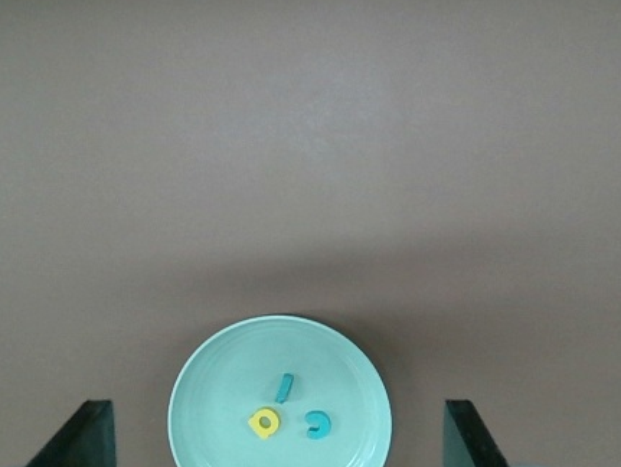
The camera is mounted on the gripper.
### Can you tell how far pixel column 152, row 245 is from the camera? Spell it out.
Fifty-two centimetres

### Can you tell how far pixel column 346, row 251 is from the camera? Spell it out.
Fifty-one centimetres

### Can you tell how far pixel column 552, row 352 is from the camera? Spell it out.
Fifty-one centimetres

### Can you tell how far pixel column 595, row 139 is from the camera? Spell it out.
Forty-nine centimetres

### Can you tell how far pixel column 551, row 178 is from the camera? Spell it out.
Fifty centimetres

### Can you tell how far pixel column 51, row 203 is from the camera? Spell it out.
Fifty-one centimetres

